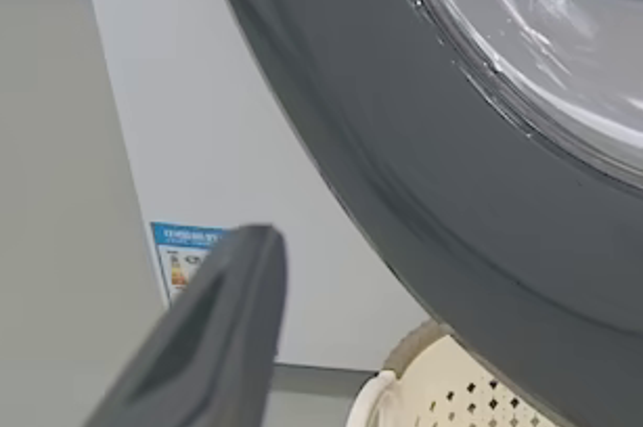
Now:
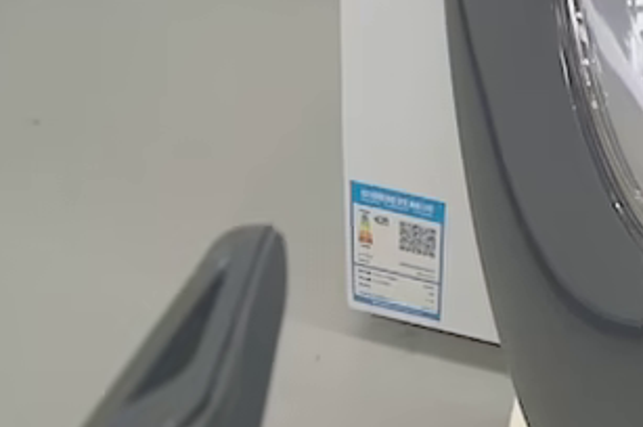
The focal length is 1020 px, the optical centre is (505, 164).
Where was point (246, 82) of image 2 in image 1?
[50, 114]
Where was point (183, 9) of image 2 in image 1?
out of view
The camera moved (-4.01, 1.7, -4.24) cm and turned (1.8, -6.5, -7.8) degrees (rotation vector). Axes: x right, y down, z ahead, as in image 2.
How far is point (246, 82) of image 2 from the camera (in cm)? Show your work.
Same point in image 1: (50, 114)
Lens distortion: small
Without the rotation = (50, 114) rotated by (-1.8, 6.5, 7.8) degrees = (191, 96)
Shift in x = 191 - 246 = -55 px
Pixels from centre = 191 - 505 = -314 px
Depth = (focal length × move right - pixels from centre × move ahead) / shift = (1020 × (-4.01) - (-314) × (-4.24)) / (-55) = (-4090.2 - 1331.36) / (-55) = -5421.56 / (-55) = 98.6 cm
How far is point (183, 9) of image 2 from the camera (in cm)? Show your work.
Same point in image 1: out of view, so can't triangulate
Depth ≈ 109.0 cm
